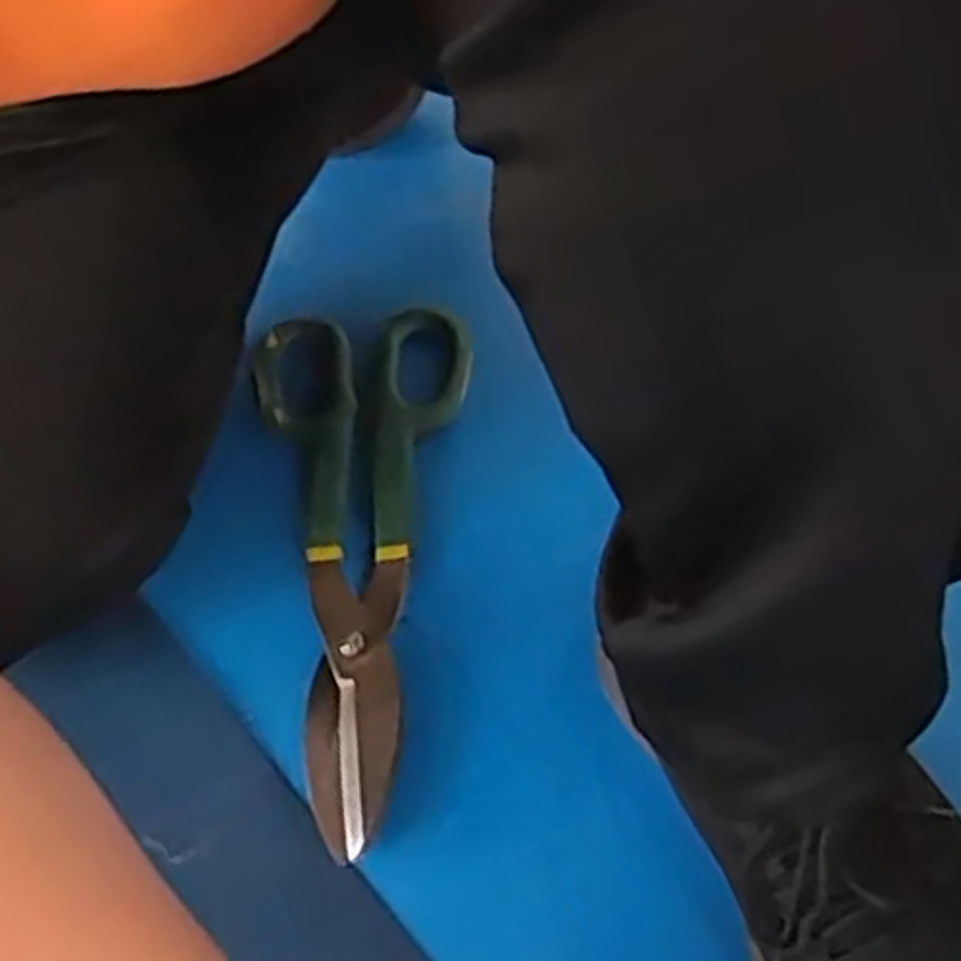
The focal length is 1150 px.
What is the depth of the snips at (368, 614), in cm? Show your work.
Opposite edges: (337, 323), (337, 863)
Physical size ≈ 26.3 cm
Apparent size = 863 - 323 = 540 px
Depth = focal length × physical size / apparent size = 1150 × 26.3 / 540 = 56.0 cm
